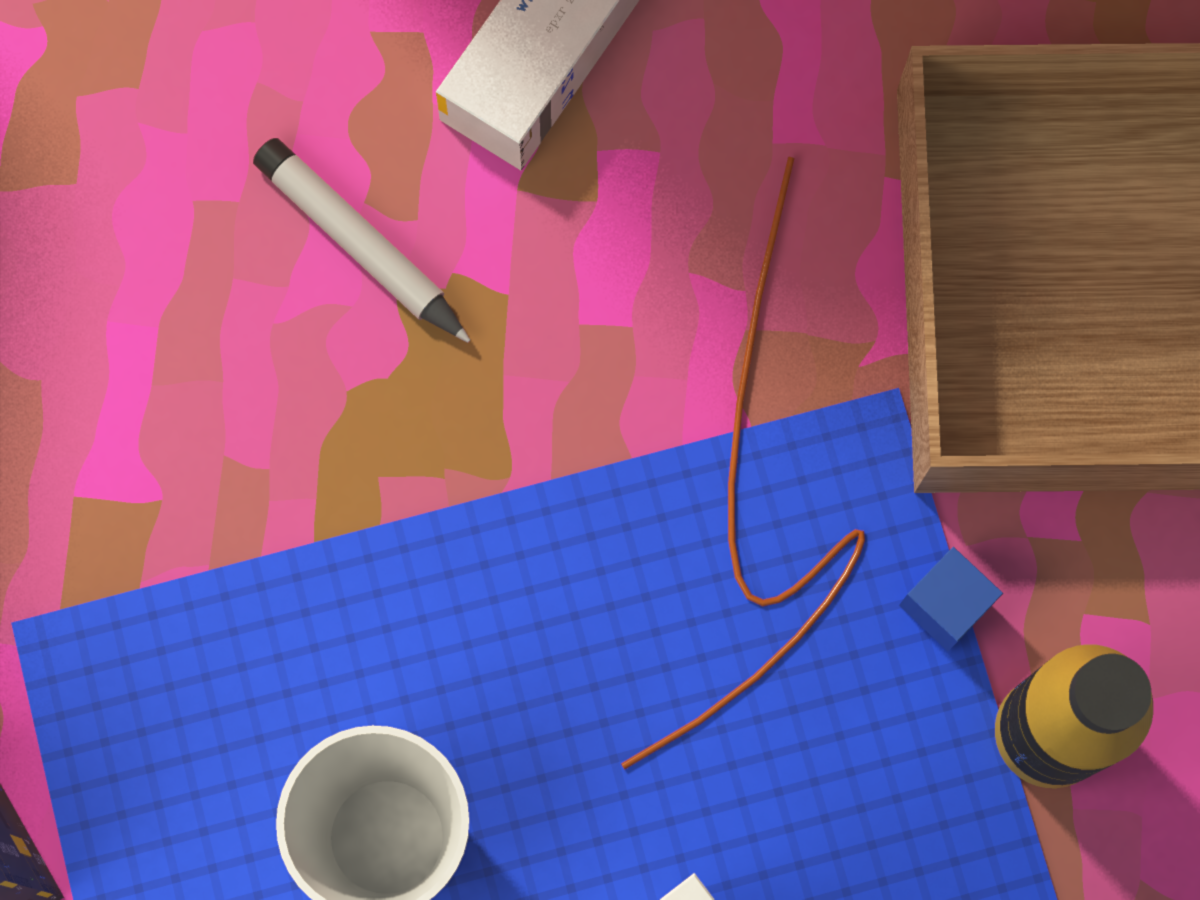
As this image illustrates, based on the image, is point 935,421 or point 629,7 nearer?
point 935,421

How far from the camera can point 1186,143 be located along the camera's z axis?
3.860ft

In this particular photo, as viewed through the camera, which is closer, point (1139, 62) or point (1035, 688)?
point (1035, 688)

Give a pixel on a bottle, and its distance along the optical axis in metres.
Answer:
(1074, 716), 1.002 metres

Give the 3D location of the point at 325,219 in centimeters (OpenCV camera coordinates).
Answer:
(-12.5, -10.5, 115.4)

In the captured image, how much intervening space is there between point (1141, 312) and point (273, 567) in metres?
0.411

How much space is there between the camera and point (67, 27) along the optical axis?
1.189 meters

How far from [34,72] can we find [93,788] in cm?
33.7

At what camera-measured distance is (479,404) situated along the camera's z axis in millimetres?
1150

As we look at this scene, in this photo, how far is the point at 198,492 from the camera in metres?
1.139

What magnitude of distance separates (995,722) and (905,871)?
7.7 centimetres

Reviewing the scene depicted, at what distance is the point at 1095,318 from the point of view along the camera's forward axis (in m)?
1.157

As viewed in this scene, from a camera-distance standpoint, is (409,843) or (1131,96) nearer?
(409,843)

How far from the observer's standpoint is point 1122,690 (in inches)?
38.88

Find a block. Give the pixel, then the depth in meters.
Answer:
[950,598], 1.100 meters

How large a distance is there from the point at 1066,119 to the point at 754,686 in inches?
11.97

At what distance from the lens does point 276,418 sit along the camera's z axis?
1.148 metres

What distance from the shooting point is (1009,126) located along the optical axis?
1.178 metres

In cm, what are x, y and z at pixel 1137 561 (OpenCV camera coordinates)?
(24.1, 5.0, 113.7)
